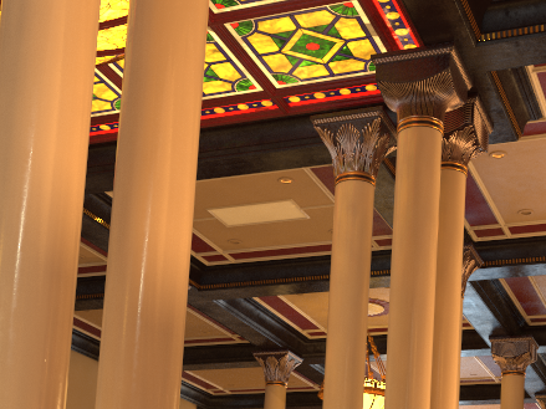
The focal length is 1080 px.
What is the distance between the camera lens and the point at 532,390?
1965 cm

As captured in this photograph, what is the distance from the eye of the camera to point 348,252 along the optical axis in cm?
961

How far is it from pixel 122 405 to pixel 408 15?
535 centimetres

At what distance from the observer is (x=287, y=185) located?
12334mm

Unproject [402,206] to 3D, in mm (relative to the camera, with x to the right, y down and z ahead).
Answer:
(995, 22, 8646)

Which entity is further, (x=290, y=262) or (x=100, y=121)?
(x=290, y=262)

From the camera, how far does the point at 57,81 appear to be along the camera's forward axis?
4.06 metres

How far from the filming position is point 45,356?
3718 mm

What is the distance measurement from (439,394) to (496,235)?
16.0 ft

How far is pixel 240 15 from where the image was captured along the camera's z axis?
9159 millimetres

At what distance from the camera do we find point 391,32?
9.32 m

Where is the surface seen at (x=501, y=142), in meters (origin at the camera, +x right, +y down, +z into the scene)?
(2.08, -0.55, 10.33)

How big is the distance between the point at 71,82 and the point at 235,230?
965 cm

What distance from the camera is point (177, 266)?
4651 mm

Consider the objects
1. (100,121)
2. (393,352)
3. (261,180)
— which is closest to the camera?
(393,352)

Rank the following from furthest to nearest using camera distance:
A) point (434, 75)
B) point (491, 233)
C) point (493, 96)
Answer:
1. point (491, 233)
2. point (493, 96)
3. point (434, 75)

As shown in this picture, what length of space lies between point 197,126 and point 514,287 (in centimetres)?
1094

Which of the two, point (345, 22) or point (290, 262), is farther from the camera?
point (290, 262)

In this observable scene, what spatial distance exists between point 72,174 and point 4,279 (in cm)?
46

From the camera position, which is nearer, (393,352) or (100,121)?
(393,352)

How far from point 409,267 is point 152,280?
4157 millimetres

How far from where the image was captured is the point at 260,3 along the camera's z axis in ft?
29.7

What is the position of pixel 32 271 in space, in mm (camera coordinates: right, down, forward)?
(-821, 228, 3790)
